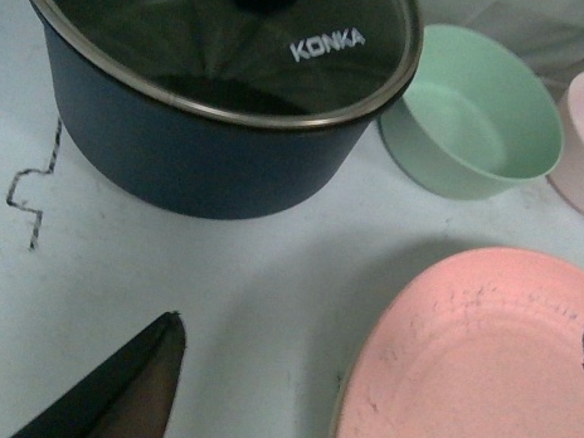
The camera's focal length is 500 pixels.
> How far back from the lens is the spot at pixel [432, 282]? Reply in plain English.
The spot at pixel [432, 282] appears at a camera distance of 9.4 inches.
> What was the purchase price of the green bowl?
The photo cannot show that.
> What's the distance to the spot at pixel [533, 282] from the camera position? Reply in plain English.
The spot at pixel [533, 282] is at a depth of 10.5 inches.
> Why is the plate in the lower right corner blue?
The plate in the lower right corner is in fact pink, not blue.
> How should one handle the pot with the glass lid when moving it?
Keep the pot level and steady so that its glass lid does not slide off.
